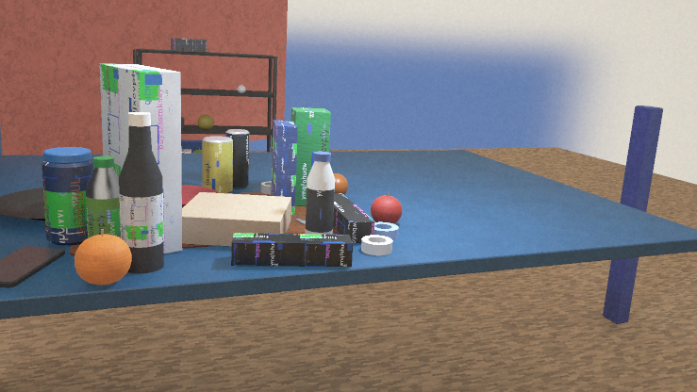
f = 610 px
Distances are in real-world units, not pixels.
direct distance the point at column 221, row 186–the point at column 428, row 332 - 121 cm
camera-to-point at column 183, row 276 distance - 90 cm
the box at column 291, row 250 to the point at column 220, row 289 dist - 13 cm
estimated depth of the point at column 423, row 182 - 160 cm
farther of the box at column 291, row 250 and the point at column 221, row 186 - the point at column 221, row 186
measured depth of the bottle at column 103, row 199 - 95 cm
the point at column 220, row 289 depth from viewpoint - 89 cm
